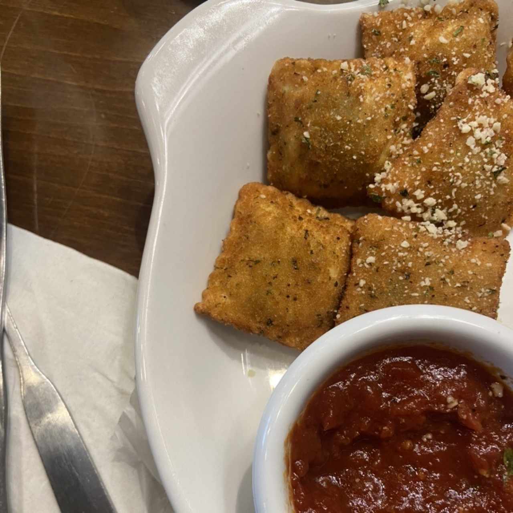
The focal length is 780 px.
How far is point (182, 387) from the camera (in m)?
0.25
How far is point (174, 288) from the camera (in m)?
0.26
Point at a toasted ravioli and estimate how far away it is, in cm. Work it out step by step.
Location: (419, 269)
Edges: (352, 266), (503, 274)
Apparent span = sqrt((503 - 352)^2 + (274 - 266)^2) = 151 px
True span ≈ 5.0 cm
Depth = focal length * true span / apparent span = 780 * 5.0 / 151 = 25.8 cm
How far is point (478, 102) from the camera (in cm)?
25.6
